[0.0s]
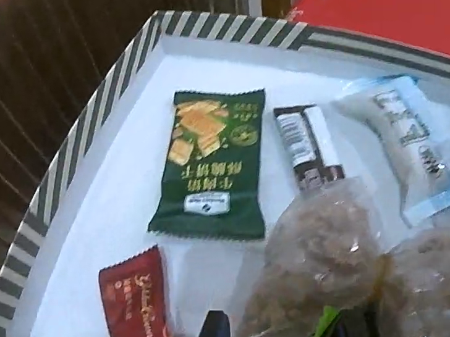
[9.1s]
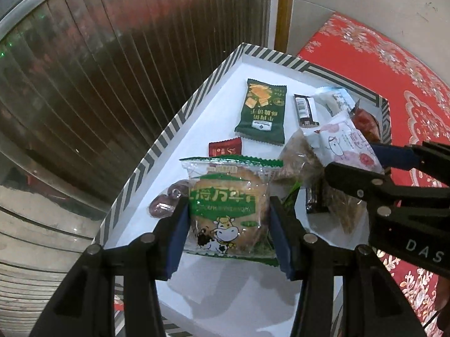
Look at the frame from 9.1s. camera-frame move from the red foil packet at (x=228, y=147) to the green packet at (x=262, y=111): 3.9 cm right, 4.1 cm up and 1.3 cm forward
